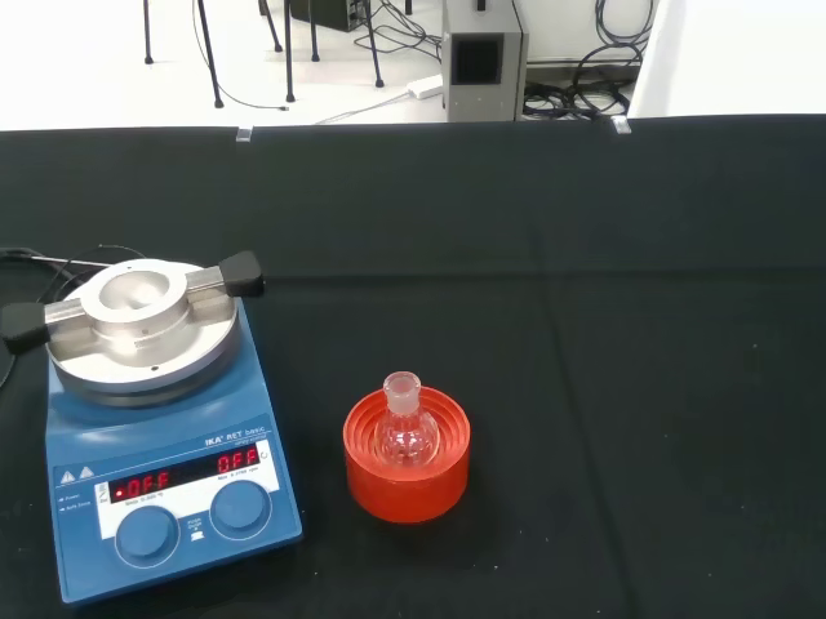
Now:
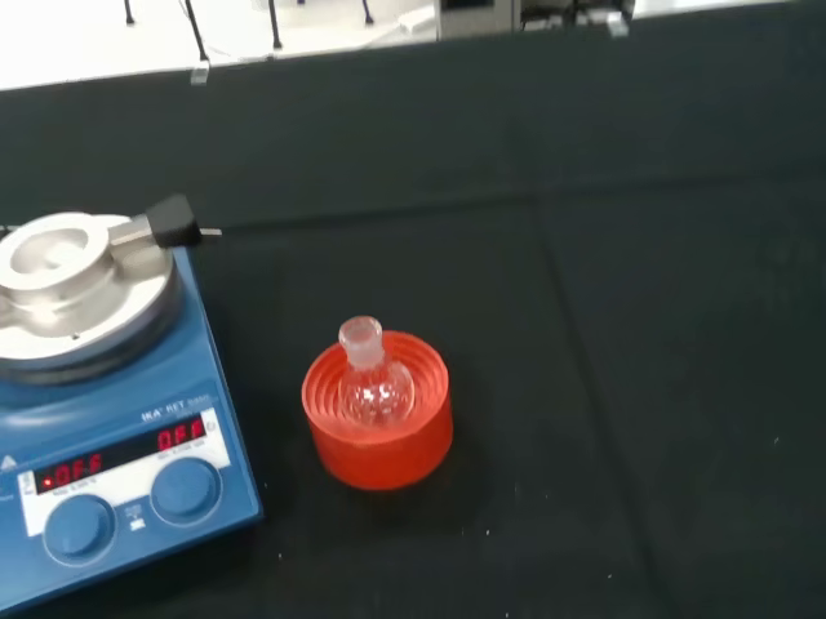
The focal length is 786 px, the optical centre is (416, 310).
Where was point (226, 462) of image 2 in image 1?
[275, 487]
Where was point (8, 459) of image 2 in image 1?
[86, 470]
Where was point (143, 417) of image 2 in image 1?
[207, 442]
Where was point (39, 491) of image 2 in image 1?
[112, 500]
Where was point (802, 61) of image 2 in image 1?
[783, 175]
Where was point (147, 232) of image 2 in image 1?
[220, 283]
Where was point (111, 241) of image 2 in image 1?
[189, 288]
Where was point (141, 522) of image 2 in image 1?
[200, 534]
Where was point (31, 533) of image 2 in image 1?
[104, 536]
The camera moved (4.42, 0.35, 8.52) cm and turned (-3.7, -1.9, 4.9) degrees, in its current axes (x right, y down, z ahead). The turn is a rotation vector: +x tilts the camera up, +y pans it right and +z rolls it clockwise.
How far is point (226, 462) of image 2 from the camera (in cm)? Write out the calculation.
Same point in image 1: (275, 487)
Lens distortion: small
Without the rotation = (275, 487) rotated by (3.7, 1.9, -4.9) degrees = (317, 444)
Parallax in x = 317 - 226 = 91 px
Pixels from centre = 317 - 416 = -99 px
Depth = (focal length * move right - pixels from centre * move ahead) / parallax = (786 * 4.42 - (-99) * 8.52) / 91 = (3474.12 - (-843.48)) / 91 = 4317.6 / 91 = 47.4 cm
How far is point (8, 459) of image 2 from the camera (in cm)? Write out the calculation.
Same point in image 1: (86, 470)
Lens distortion: small
Without the rotation = (86, 470) rotated by (3.7, 1.9, -4.9) degrees = (132, 442)
Parallax in x = 132 - 8 = 124 px
Pixels from centre = 132 - 416 = -284 px
Depth = (focal length * move right - pixels from centre * move ahead) / parallax = (786 * 4.42 - (-284) * 8.52) / 124 = (3474.12 - (-2419.68)) / 124 = 5893.8 / 124 = 47.5 cm
